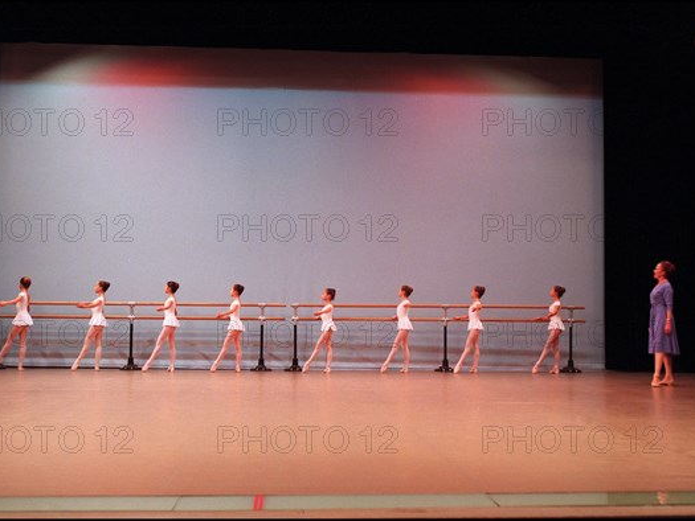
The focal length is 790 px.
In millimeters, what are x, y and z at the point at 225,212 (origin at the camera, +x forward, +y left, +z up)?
(11959, 1833, 727)

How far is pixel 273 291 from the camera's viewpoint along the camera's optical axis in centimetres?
1200

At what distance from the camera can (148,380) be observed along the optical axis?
946 cm

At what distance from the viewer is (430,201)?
12126mm

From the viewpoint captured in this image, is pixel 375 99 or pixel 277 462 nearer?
pixel 277 462

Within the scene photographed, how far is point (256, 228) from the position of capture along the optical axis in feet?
39.3

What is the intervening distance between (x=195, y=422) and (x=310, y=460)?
169 cm

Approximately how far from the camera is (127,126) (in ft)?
39.3

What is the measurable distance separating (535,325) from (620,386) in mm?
3238

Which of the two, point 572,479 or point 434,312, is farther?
point 434,312

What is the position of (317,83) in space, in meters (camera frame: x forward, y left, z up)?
(12.16, 0.47, 2.71)

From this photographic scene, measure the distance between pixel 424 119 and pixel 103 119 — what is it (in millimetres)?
4856

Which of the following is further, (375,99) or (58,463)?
(375,99)

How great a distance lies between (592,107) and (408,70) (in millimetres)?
2913

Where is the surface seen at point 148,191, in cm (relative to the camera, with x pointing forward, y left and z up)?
(1197, 299, 105)

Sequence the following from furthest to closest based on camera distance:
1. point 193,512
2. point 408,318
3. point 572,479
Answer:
1. point 408,318
2. point 572,479
3. point 193,512

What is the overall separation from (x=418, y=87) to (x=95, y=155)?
5015 millimetres

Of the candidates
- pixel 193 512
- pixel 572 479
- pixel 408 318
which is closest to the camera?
pixel 193 512

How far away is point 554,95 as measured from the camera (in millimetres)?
12362

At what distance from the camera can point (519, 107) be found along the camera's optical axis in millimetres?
12299

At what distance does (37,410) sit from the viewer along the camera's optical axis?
6.19 metres

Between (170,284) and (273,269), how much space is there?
167 cm

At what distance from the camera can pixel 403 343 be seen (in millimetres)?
11313
